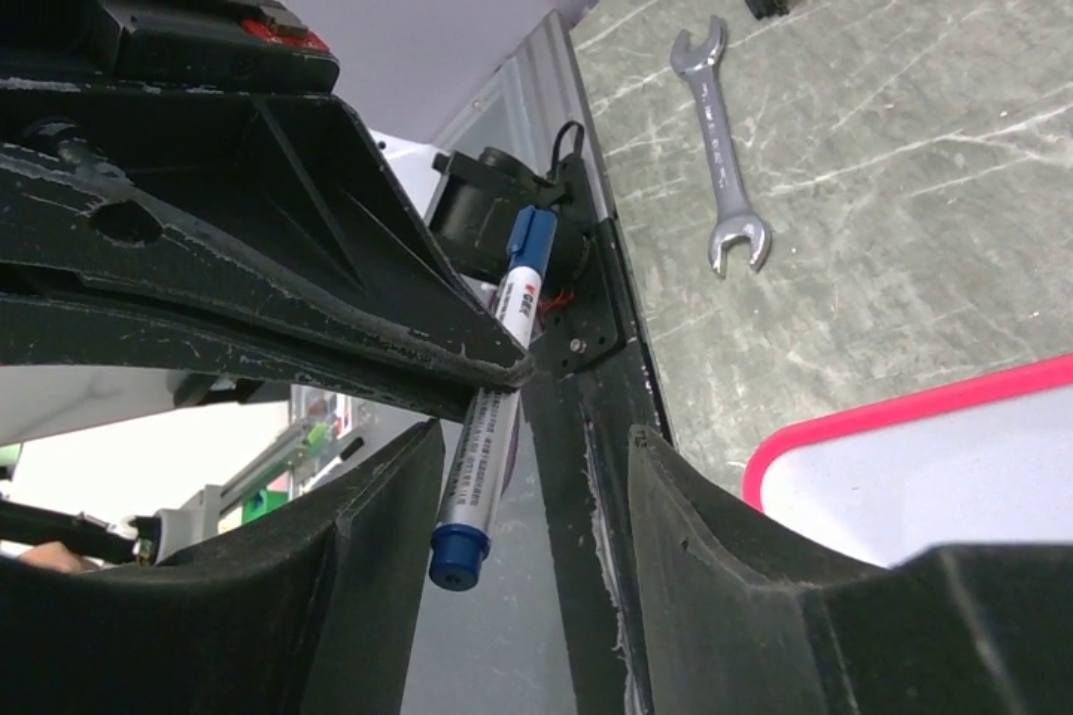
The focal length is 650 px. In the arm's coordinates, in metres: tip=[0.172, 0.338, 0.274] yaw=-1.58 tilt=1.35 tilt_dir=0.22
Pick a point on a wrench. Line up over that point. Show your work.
Wrench: pixel (692, 63)
Where the gripper would land: (532, 435)
Error right in the picture: about -0.090 m (as if seen from straight overhead; perspective puts the point's pixel right of the landing spot)
Error up in the picture: about 0.359 m
Picture right, in the arm's axes = (cos(yaw), sin(yaw)) = (cos(-1.58), sin(-1.58)) = (-0.009, -1.000)
Picture up, in the arm's axes = (-sin(yaw), cos(yaw)) = (1.000, -0.009)
Move = error right * picture right + error up * picture up = -0.090 * (-0.009, -1.000) + 0.359 * (1.000, -0.009) = (0.360, 0.087) m
New position = tip + move = (0.172, 0.338) + (0.360, 0.087) = (0.532, 0.425) m
Distance to move = sqrt(0.360^2 + 0.087^2) = 0.370 m
Lined up before moving (within 0.02 m)? 0.370 >= 0.02, so no
